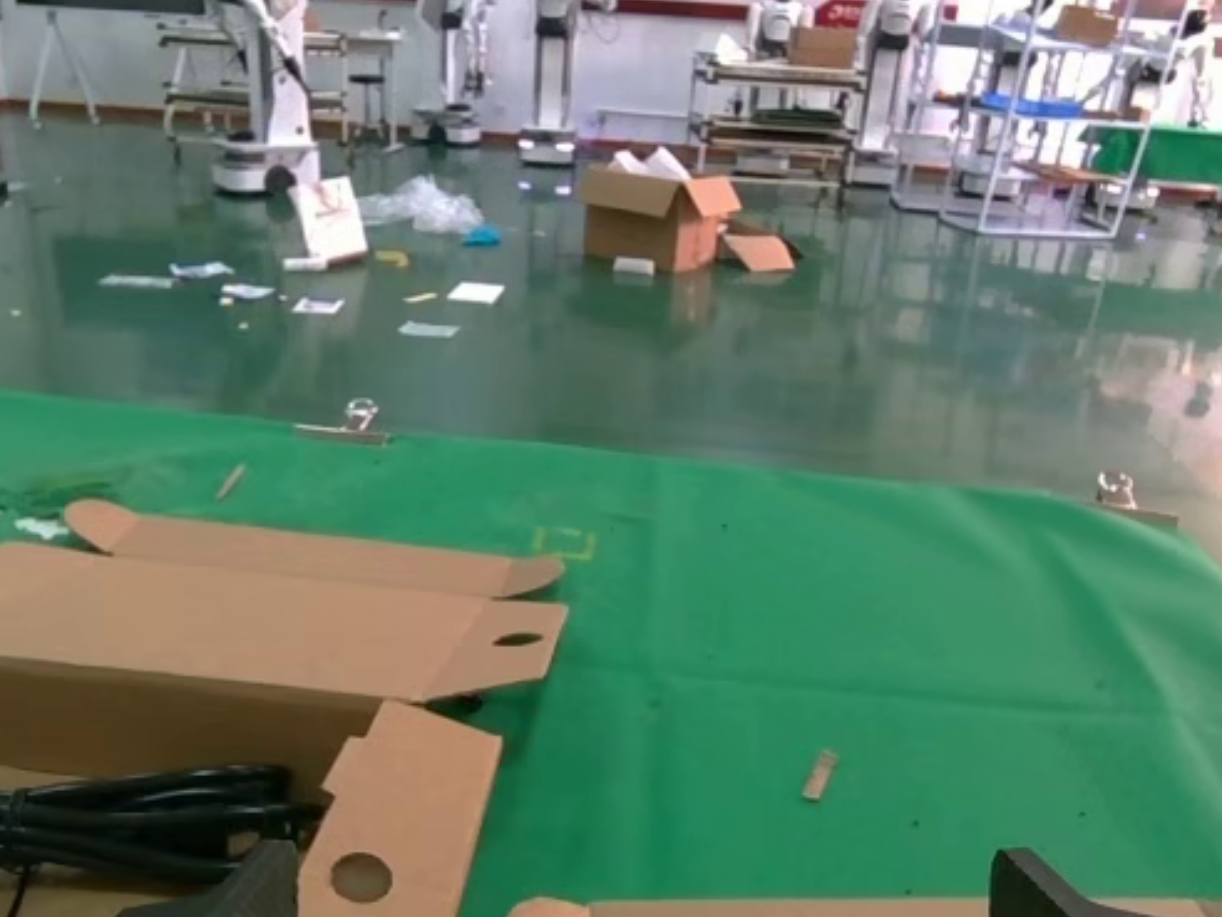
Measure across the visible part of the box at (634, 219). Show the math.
Real size ≈ 54.2 cm
Opposite edges: (587, 215), (716, 226)
Apparent size = √((716 - 587)² + (226 - 215)²) = 129 px
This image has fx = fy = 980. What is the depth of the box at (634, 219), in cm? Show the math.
Distance from the camera = focal length · real size / apparent size = 980 · 54.2 / 129 = 411.8 cm
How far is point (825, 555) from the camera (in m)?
0.63
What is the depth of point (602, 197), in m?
3.99
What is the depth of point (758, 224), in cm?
481.5
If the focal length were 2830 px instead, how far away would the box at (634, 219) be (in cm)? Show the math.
Distance from the camera = focal length · real size / apparent size = 2830 · 54.2 / 129 = 1189.0 cm
